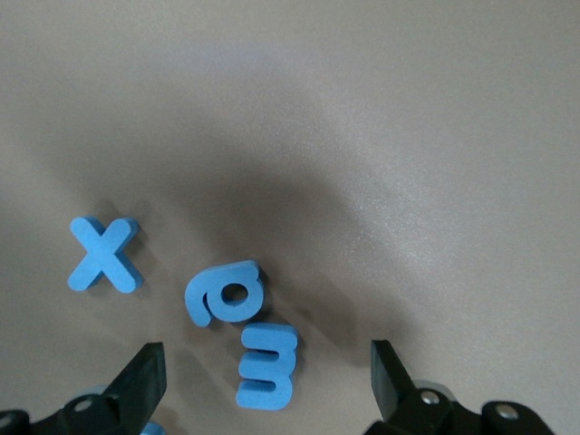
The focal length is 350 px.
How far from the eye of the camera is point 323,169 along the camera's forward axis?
0.146 meters

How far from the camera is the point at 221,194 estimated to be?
0.148 meters

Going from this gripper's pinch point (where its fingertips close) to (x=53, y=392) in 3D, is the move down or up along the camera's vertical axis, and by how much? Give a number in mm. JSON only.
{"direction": "down", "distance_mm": 19}

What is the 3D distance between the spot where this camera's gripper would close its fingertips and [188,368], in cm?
3.7

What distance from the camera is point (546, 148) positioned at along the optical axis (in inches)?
5.65

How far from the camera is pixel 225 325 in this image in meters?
0.154

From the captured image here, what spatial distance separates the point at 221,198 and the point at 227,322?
5.4 centimetres

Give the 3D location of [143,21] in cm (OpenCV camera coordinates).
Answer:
(-6.0, -8.0, 14.1)

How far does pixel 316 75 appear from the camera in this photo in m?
0.142

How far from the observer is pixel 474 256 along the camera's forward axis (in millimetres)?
149

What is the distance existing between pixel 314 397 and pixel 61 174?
147 millimetres

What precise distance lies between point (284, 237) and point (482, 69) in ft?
0.348

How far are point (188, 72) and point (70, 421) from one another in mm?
126

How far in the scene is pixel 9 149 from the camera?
14.7 centimetres

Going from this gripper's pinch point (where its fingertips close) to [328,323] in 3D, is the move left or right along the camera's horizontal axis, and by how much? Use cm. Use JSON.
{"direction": "right", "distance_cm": 2.7}

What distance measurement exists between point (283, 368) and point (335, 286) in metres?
0.041

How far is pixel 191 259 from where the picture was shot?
0.495ft

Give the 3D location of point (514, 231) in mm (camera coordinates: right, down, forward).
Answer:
(94, 5, 147)

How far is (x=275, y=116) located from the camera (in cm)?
14.4

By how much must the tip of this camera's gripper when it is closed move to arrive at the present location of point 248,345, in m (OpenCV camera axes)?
(-0.007, -0.006, -0.016)

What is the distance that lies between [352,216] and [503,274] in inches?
2.75

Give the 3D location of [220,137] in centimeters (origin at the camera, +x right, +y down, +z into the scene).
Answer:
(-3.0, -3.4, 14.5)
